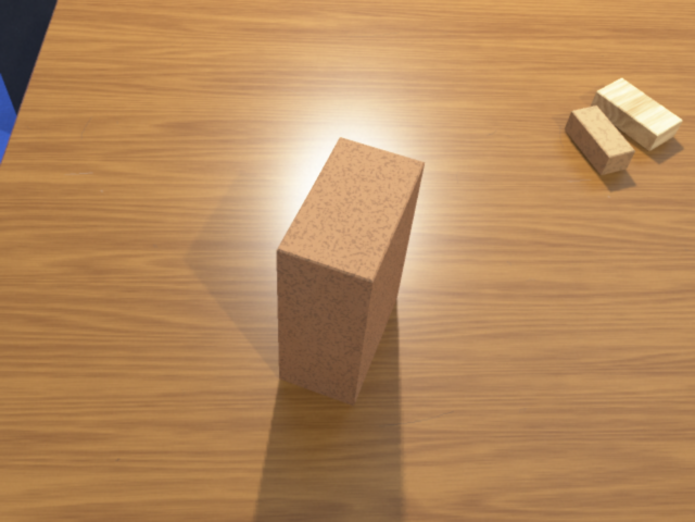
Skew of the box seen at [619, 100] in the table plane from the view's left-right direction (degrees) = 53
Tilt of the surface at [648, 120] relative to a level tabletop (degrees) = 1
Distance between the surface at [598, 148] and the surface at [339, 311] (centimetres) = 28.0
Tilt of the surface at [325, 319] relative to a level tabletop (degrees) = 90
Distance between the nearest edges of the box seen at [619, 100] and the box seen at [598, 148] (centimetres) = 1.5
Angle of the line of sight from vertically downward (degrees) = 38
